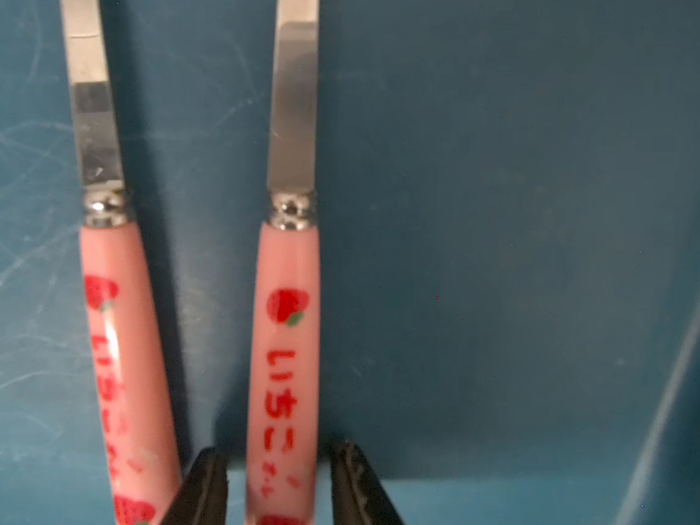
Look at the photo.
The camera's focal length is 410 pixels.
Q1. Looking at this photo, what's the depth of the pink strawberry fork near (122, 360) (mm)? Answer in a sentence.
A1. Along the camera's viewing axis, the pink strawberry fork near (122, 360) is 75mm out.

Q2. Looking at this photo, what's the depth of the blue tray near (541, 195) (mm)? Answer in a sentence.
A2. Along the camera's viewing axis, the blue tray near (541, 195) is 81mm out.

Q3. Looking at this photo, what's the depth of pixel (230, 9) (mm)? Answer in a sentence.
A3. Along the camera's viewing axis, pixel (230, 9) is 65mm out.

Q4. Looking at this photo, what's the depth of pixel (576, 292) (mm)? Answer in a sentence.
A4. Along the camera's viewing axis, pixel (576, 292) is 89mm out.

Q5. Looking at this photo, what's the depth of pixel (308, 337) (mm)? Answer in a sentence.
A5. Along the camera's viewing axis, pixel (308, 337) is 79mm out.

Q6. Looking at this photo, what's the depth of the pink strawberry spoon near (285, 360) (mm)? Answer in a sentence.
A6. Along the camera's viewing axis, the pink strawberry spoon near (285, 360) is 78mm out.

